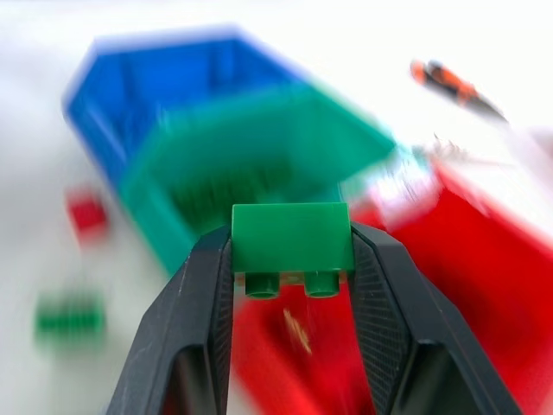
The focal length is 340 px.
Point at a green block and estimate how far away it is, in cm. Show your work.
Pixel: (279, 238)
Endpoints: (233, 251), (352, 249)
Size in the image = sqrt((352 - 233)^2 + (251 - 249)^2) = 119 px
Actual size ≈ 3.1 cm
Depth = focal length * actual size / size in the image = 340 * 3.1 / 119 = 8.9 cm
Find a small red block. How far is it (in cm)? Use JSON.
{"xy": [85, 207], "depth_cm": 23.8}
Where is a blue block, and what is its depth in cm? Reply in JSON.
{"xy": [133, 79], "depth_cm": 29.8}
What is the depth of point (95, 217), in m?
0.238
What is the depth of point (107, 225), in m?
0.259
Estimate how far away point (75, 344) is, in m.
0.198
